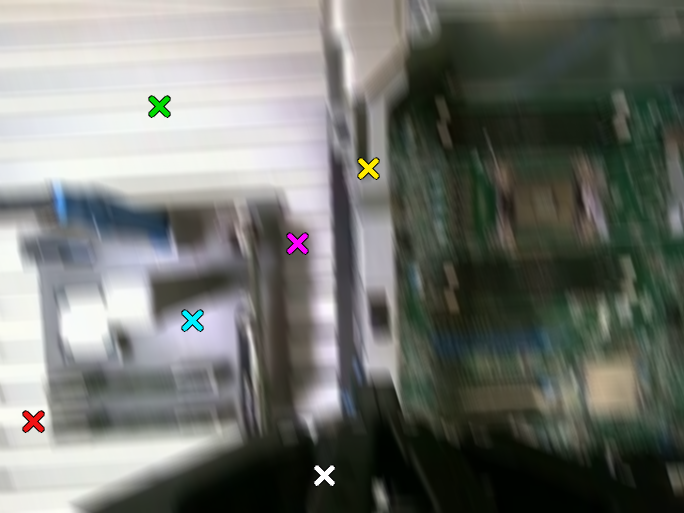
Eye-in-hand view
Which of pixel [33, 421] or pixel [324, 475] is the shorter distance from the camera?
Pixel [324, 475]

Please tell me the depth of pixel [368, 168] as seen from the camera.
Roughly 8.8 inches

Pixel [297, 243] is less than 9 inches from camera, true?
No

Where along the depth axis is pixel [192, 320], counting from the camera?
Roughly 14.6 inches

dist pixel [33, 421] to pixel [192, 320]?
Roughly 7.0 inches

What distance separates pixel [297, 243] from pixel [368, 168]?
Roughly 6.6 inches

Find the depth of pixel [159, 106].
Roughly 14.9 inches

